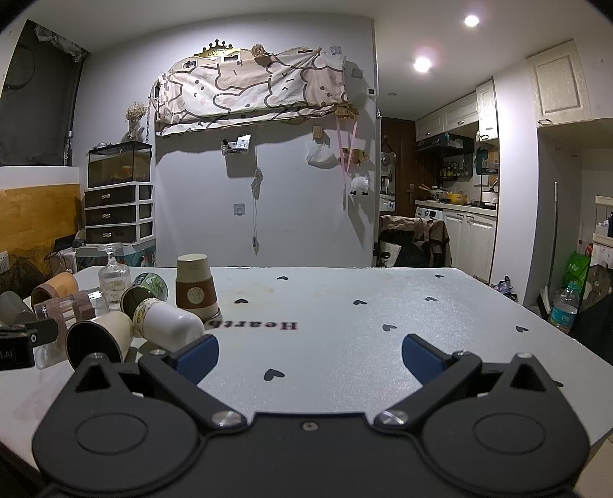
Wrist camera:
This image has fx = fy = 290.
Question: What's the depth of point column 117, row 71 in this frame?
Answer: 1063 millimetres

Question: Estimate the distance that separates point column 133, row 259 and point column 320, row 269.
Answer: 911 millimetres

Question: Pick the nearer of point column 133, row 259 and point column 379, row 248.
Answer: point column 133, row 259

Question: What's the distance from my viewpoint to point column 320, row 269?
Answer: 775 millimetres

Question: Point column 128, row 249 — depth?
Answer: 1079 millimetres

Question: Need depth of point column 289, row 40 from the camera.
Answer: 1115 millimetres

